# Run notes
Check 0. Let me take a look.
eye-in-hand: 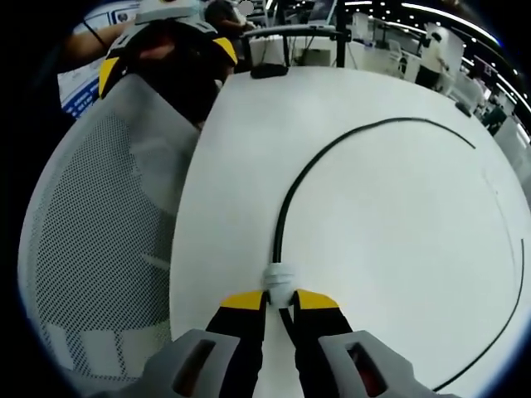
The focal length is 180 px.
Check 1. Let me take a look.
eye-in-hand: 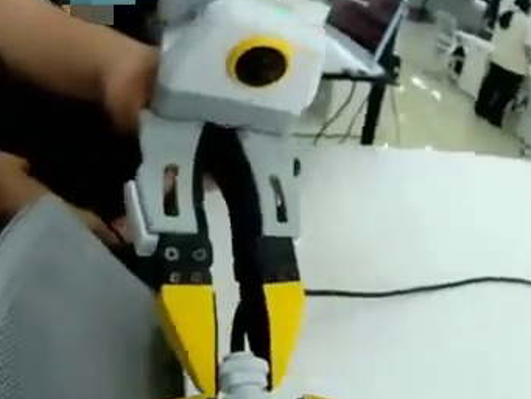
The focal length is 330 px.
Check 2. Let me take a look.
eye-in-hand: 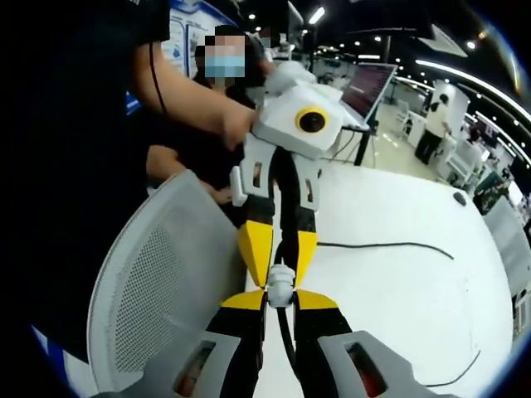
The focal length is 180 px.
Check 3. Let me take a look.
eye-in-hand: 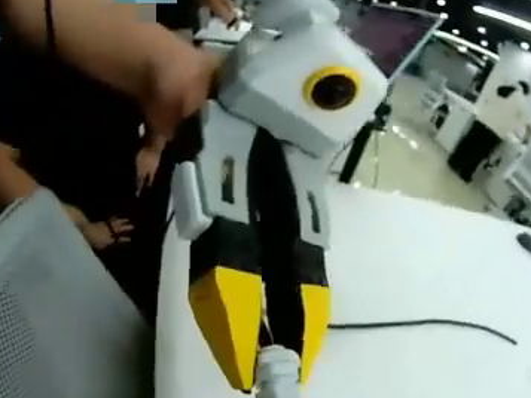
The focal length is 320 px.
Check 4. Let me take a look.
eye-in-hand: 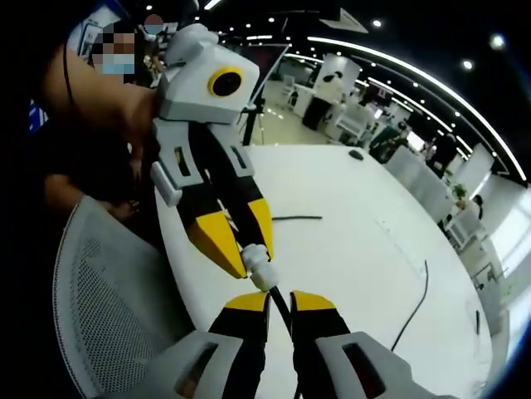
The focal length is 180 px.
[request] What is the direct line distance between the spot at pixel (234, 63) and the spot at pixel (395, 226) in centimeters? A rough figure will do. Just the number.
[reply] 68
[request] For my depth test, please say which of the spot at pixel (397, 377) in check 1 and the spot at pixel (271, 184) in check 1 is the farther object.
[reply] spot at pixel (397, 377) in check 1
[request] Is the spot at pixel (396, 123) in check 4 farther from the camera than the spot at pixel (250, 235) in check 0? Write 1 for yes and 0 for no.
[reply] 1
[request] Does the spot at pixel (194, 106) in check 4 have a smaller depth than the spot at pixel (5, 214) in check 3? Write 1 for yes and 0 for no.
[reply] 1
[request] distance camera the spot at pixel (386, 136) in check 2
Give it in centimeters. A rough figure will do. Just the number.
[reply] 303
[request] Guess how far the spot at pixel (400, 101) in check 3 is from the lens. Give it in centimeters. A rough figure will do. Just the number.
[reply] 445
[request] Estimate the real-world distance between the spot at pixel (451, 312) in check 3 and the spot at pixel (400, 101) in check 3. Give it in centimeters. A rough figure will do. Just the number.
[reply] 475
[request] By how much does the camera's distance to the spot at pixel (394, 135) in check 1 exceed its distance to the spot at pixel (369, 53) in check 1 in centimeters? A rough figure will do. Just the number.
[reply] 184
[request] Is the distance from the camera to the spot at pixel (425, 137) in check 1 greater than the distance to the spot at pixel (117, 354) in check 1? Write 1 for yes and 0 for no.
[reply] 1
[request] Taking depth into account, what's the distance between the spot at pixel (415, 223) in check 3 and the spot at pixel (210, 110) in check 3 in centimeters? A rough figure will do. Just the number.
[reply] 55
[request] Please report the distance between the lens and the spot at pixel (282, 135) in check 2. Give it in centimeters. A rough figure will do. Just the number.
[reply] 15
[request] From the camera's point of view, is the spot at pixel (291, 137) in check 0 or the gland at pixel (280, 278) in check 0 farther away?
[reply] spot at pixel (291, 137) in check 0
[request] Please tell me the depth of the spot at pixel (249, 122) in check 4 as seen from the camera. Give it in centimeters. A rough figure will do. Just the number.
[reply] 67
